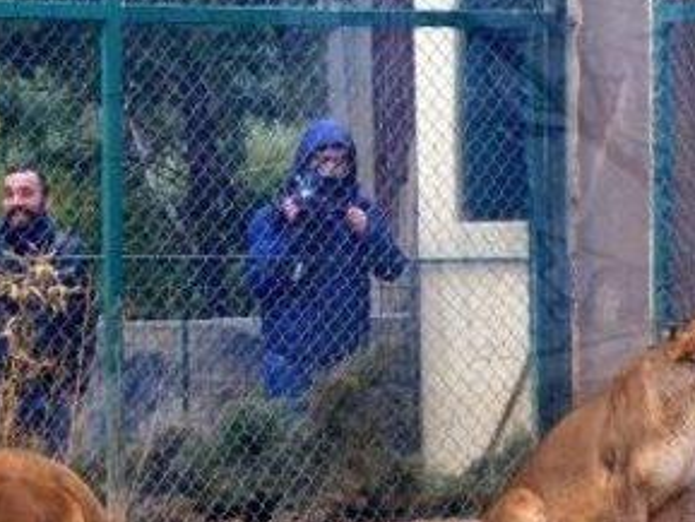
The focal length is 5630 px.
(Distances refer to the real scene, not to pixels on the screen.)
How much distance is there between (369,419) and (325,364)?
32 centimetres

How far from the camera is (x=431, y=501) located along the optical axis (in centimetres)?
2504

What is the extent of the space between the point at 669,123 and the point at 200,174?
2.22 meters

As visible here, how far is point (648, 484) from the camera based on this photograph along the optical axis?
2385 centimetres

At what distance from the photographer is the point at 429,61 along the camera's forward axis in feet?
84.2

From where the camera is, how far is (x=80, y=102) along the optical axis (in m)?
23.4

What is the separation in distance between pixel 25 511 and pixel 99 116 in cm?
858

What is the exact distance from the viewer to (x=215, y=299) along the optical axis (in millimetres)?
23822

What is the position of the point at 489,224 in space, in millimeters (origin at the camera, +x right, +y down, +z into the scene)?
(649, -165, 25801)

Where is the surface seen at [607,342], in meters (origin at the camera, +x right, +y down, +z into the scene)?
(1.17, 0.37, 25.51)

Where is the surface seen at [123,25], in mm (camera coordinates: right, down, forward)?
(-926, -976, 23312)

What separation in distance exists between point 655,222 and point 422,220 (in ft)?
3.97

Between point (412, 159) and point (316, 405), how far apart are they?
1884 millimetres

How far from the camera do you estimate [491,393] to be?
25759 millimetres

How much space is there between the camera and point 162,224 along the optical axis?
23.7m

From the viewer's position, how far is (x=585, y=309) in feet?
84.2

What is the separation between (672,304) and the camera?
82.1 ft

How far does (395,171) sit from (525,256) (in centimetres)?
75
